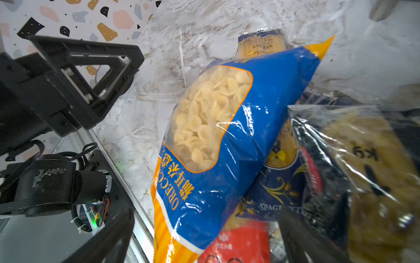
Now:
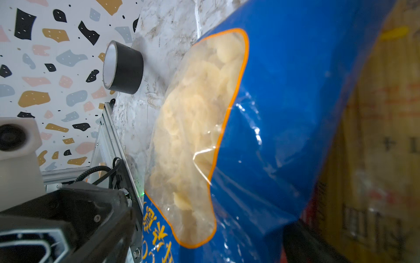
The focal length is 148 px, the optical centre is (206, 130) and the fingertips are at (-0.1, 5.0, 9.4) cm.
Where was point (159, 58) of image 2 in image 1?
[150, 70]
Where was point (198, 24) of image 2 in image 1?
[181, 53]
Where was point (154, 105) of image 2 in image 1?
[144, 99]
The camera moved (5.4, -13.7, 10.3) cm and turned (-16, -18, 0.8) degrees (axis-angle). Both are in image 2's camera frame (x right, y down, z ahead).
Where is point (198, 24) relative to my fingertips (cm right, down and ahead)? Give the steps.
In image 1: (181, 53)
Lens distortion: small, but non-square pixels can throw off triangulation
Depth by eye ≈ 20.6 cm
Right of the camera ≈ -1.1 cm
Down from the camera ≈ -13.8 cm
Offset = (right, down, depth) - fingertips = (-1.1, -13.8, 20.6) - (-0.1, 5.0, 9.4) = (-1.0, -18.8, 11.2) cm
Would closing now pinch that exact spot? no
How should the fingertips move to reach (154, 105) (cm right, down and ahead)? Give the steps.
In image 1: (144, 99)
Lens distortion: small
Corrected for the turn = (144, 99) rotated by (16, 18, -0.8) degrees = (190, 57)
Disparity in y = 57 - 105 = -48 px
Pixels from centre = 57 - 130 = -73 px
Depth = (focal length · move down - pixels from centre · move ahead) / disparity = (148 · (-13.7) - (-73) · 10.3) / (-48) = (-2027.6 - (-751.9)) / (-48) = -1275.7 / (-48) = 26.6 cm
Right of the camera ≈ -9.3 cm
Down from the camera ≈ -4.2 cm
Offset = (right, down, depth) - fingertips = (-9.3, -4.2, 26.6) - (-0.1, 5.0, 9.4) = (-9.2, -9.2, 17.2) cm
Would closing now pinch that exact spot? no
